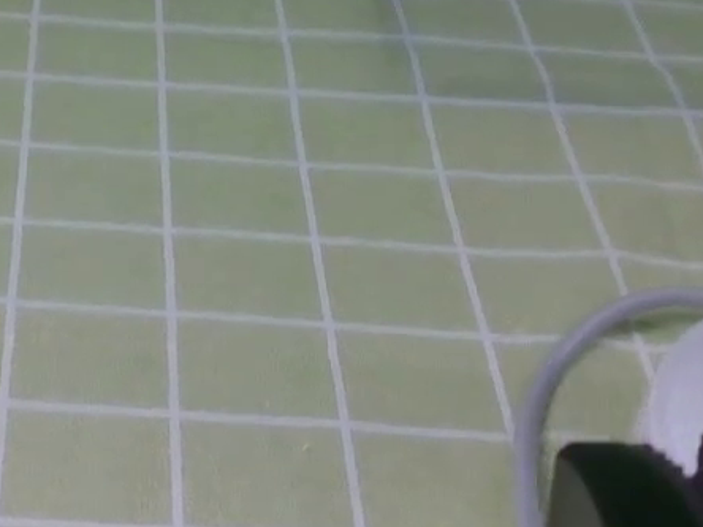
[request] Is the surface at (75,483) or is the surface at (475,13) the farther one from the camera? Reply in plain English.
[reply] Ranking the surface at (75,483) and the surface at (475,13) by depth, the farther comes out as the surface at (475,13).
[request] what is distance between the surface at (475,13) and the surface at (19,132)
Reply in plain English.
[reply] The distance separating the surface at (475,13) and the surface at (19,132) is roughly 194 mm.
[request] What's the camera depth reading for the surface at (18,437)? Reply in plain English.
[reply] The camera is separated from the surface at (18,437) by 373 mm.
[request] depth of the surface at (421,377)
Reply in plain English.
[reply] From the lens, the surface at (421,377) is about 419 mm away.
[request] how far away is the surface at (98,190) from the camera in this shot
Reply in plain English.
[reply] From the viewpoint of this photo, the surface at (98,190) is 452 mm away.
